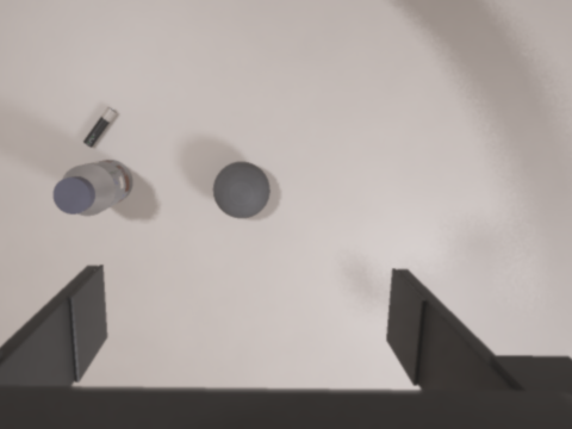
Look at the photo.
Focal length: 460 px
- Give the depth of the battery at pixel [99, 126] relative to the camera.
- 44.3 cm.
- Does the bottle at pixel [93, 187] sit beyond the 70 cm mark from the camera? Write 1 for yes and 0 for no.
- 0
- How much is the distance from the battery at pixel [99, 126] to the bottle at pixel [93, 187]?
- 10.4 cm.
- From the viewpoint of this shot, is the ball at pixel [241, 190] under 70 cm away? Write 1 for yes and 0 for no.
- 1
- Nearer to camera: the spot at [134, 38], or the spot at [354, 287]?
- The spot at [134, 38].
